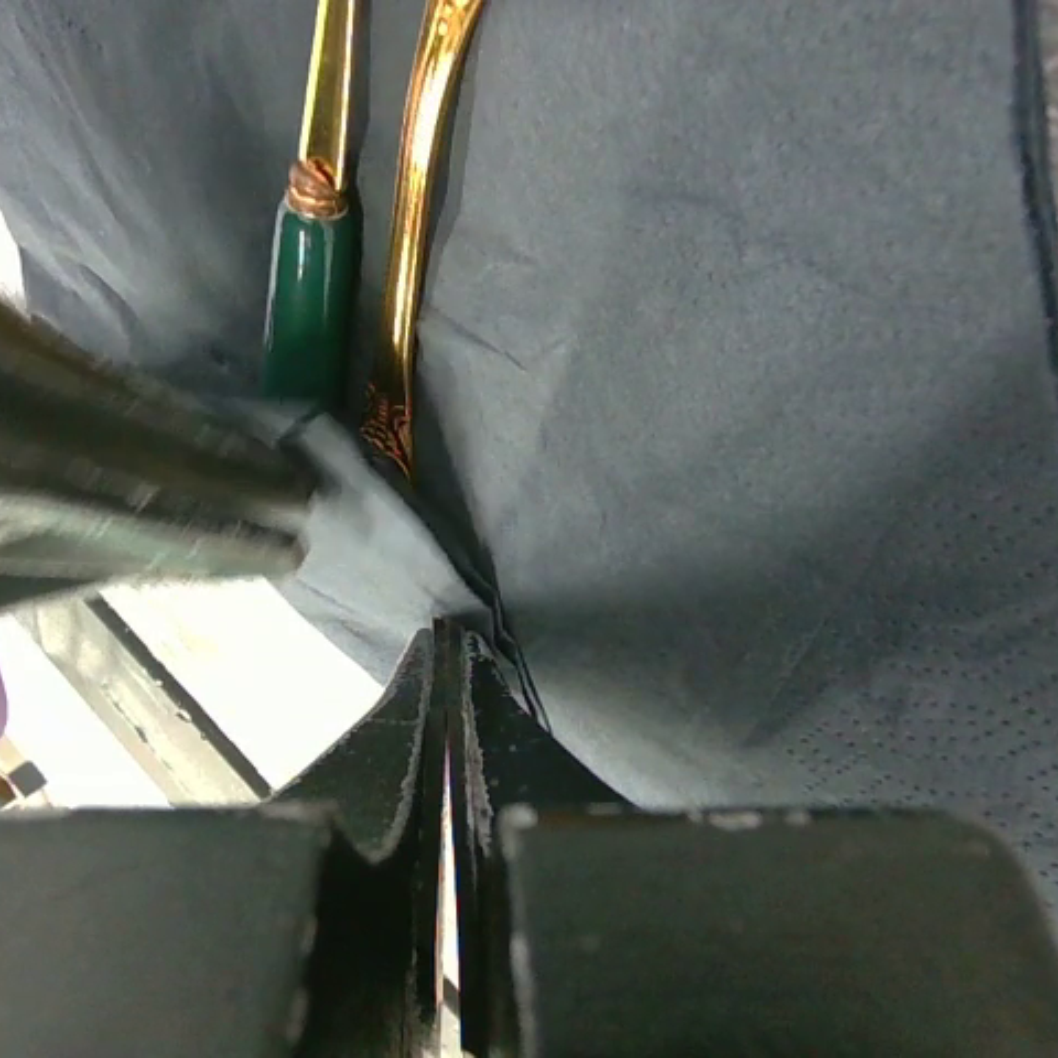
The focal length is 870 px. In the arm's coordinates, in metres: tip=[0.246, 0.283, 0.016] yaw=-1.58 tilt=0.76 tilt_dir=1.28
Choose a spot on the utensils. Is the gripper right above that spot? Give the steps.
Utensils: at (422, 199)
Going straight down, the gripper lands at: (472, 633)
Error right in the image ≈ -0.002 m
Error up in the image ≈ 0.076 m
Image right, in the arm's axes = (cos(yaw), sin(yaw)) = (cos(-1.58), sin(-1.58)) = (-0.009, -1.000)
Image up, in the arm's axes = (-sin(yaw), cos(yaw)) = (1.000, -0.009)
Move = error right × image right + error up × image up = -0.002 × (-0.009, -1.000) + 0.076 × (1.000, -0.009) = (0.076, 0.001) m
Target = tip + move = (0.246, 0.283) + (0.076, 0.001) = (0.322, 0.284) m
Length of the move = √(0.076² + 0.001²) = 0.076 m
Lined up (within 0.02 m)? 0.076 ≥ 0.02, so no
